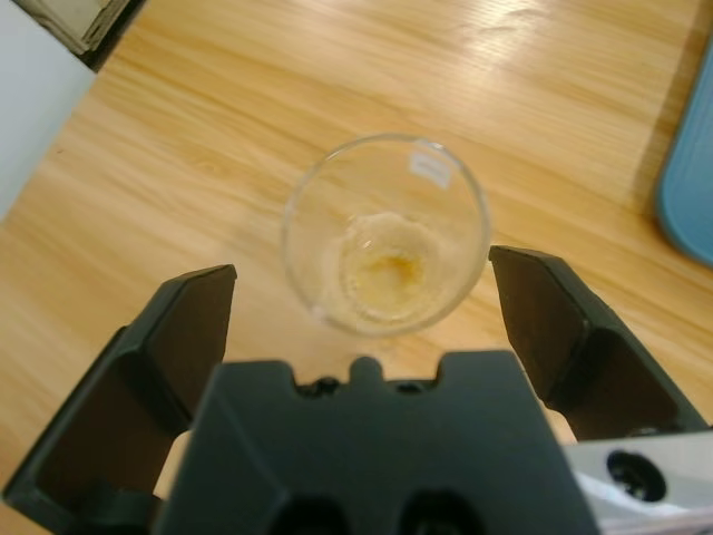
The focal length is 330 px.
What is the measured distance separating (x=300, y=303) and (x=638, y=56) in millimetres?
255

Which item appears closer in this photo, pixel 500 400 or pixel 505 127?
pixel 500 400

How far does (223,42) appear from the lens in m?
0.242

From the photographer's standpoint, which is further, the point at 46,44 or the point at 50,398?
the point at 46,44

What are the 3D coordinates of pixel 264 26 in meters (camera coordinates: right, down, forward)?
(-0.072, -0.191, 0.238)

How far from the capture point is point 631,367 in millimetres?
67

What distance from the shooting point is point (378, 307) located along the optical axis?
189 millimetres

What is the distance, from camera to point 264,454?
45 mm

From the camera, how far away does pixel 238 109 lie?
23.0 centimetres

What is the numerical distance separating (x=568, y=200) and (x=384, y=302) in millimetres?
119

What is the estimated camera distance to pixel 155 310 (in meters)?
0.081

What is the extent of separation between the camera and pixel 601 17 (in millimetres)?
201

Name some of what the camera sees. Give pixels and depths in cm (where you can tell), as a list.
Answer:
- clear tumbler (387,234)
- coffee (384,271): 19.0 cm
- wooden table (280,100): 22.6 cm

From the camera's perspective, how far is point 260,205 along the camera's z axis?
0.708 ft

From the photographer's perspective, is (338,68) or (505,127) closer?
(505,127)

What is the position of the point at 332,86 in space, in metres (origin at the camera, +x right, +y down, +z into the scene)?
(-0.021, -0.136, 0.222)

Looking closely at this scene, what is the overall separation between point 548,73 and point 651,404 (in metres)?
0.215

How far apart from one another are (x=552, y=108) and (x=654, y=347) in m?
0.145
